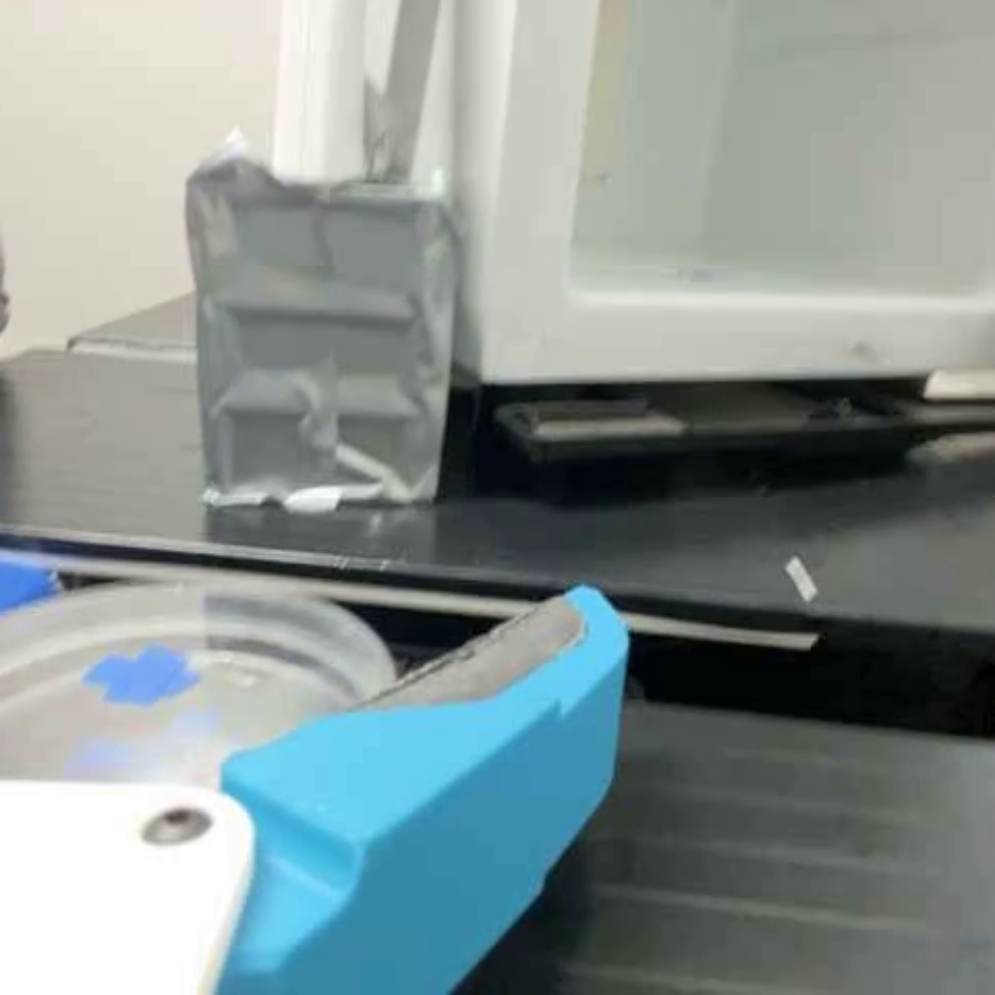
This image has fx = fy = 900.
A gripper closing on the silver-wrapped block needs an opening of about 9 centimetres.
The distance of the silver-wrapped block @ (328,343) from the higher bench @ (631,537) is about 13 centimetres.
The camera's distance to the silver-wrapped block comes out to 32 centimetres.
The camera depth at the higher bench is 33 centimetres.
